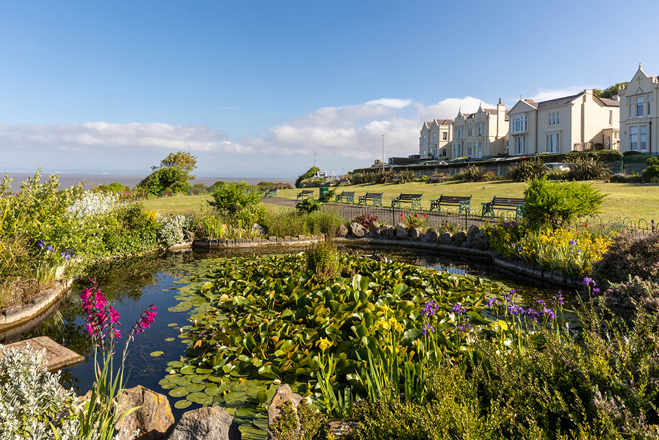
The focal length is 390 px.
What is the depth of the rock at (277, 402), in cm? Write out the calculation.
Edge pixels: (290, 388), (268, 425)
True size ≈ 32.3 cm
Apparent size = √((290 − 268)² + (425 − 388)²) = 43 px
Distance from the camera = focal length × true size ÷ apparent size = 390 × 32.3 ÷ 43 = 293.0 cm
